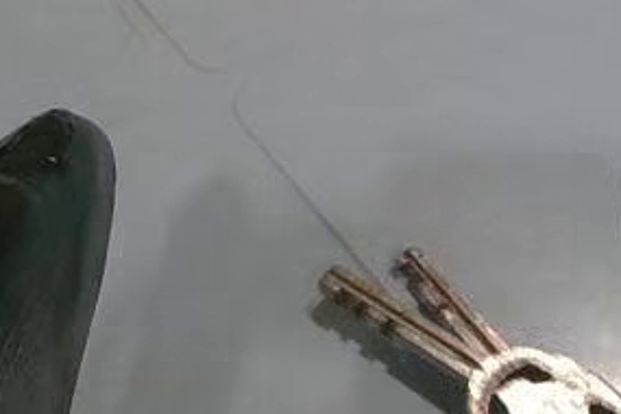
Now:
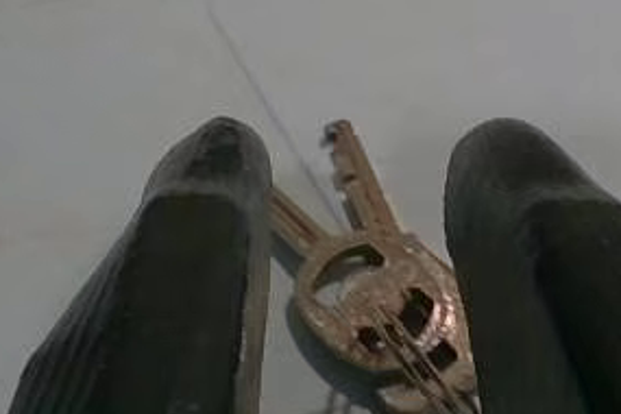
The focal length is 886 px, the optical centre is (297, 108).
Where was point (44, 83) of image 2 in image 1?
hidden
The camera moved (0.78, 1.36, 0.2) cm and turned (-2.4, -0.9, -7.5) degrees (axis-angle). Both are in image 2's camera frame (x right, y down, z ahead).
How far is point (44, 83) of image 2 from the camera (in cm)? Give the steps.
In image 1: hidden, so can't triangulate
Depth ≈ 16.5 cm
